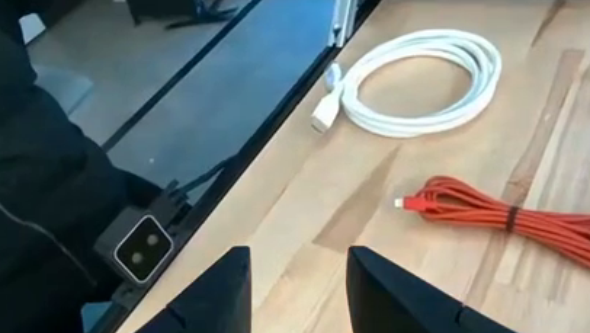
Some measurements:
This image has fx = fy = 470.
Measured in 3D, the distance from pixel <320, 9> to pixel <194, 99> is 0.78 m.
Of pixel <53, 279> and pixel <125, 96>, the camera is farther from pixel <125, 96>.
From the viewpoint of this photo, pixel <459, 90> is 0.43 m away.
